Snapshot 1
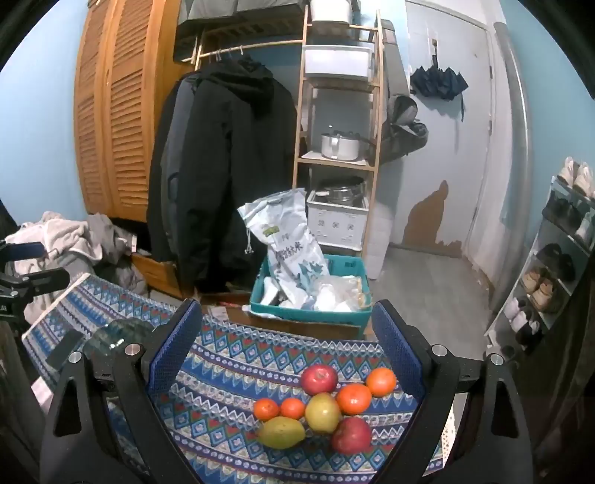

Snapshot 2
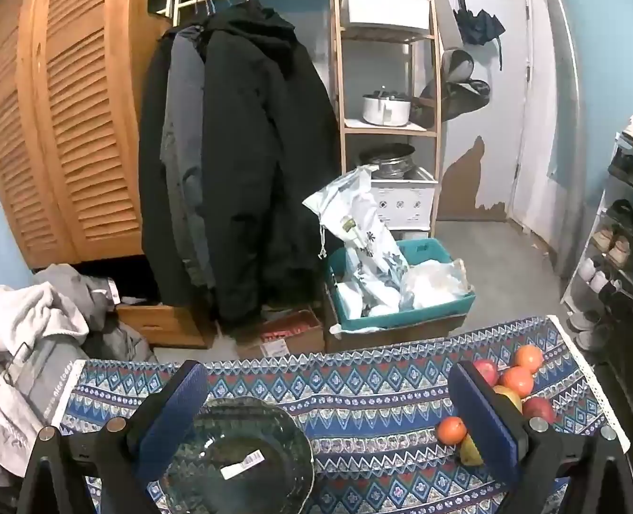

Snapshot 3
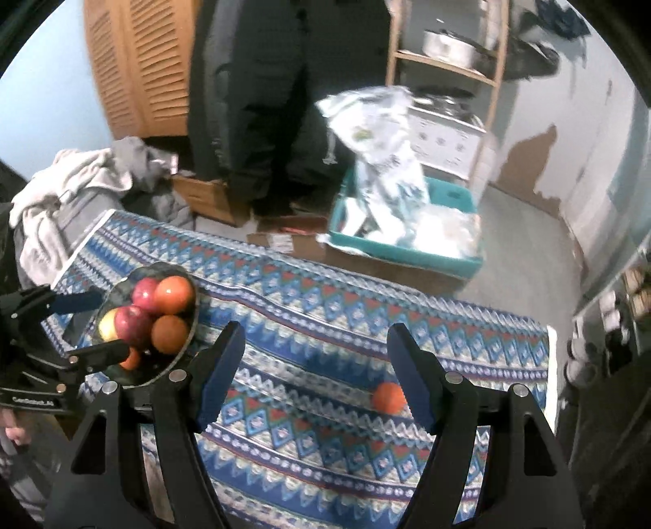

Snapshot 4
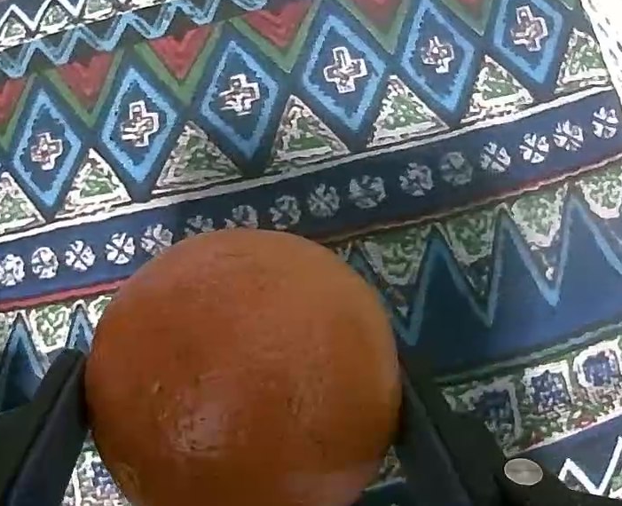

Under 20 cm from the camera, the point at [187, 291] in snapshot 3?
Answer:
no
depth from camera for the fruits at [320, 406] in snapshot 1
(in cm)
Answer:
The fruits at [320, 406] in snapshot 1 sits about 30.7 cm away.
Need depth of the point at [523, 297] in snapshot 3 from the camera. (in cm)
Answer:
Depth: 77.6 cm.
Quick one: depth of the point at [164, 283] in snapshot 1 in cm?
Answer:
Close to 101.6 cm.
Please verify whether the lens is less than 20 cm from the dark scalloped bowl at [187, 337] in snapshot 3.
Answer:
no
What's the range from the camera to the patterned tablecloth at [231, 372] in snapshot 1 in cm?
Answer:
About 41.2 cm.
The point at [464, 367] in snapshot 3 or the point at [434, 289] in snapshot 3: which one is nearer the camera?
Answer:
the point at [464, 367] in snapshot 3
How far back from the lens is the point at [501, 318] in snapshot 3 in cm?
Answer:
I'd estimate 34.0 cm.
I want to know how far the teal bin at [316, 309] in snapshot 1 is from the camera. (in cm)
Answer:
Its depth is about 62.9 cm.
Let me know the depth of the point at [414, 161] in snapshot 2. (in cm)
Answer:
Looks like 108.1 cm.
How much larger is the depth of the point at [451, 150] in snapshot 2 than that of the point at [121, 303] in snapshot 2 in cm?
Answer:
Approximately 63.0 cm.
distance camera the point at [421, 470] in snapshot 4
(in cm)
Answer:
It's roughly 9.1 cm from the lens.
